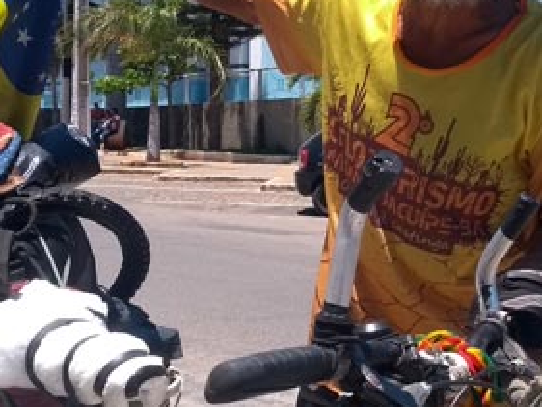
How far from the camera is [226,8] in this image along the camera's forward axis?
2.71 meters

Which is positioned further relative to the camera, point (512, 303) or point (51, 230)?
point (51, 230)

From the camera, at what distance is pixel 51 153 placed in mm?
2473

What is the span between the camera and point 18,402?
2176 mm

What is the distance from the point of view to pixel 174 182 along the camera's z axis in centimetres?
2453

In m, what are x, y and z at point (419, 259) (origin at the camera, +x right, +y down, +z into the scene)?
(0.29, 0.11, 2.23)

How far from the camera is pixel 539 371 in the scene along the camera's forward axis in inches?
66.4

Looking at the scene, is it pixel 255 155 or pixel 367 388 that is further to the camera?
pixel 255 155

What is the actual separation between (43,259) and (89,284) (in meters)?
0.15

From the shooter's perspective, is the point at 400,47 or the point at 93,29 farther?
the point at 93,29

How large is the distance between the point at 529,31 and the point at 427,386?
0.94 m

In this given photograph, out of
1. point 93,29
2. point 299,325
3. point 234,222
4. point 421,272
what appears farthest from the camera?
point 93,29

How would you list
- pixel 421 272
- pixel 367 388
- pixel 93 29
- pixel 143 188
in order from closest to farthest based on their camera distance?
1. pixel 367 388
2. pixel 421 272
3. pixel 143 188
4. pixel 93 29

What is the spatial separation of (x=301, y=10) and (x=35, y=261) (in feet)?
2.54

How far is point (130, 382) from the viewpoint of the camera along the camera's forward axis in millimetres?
1802

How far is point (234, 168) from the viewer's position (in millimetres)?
28801

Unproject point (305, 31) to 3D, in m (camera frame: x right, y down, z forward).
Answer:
(0.08, -0.37, 2.50)

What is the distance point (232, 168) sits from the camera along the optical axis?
28804 millimetres

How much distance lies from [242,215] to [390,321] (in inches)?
643

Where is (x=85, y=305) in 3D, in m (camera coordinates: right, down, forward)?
(-0.31, 0.17, 2.00)

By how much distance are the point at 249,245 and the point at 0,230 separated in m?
11.0

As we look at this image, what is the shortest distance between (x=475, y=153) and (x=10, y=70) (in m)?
1.18

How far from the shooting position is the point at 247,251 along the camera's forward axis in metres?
12.8
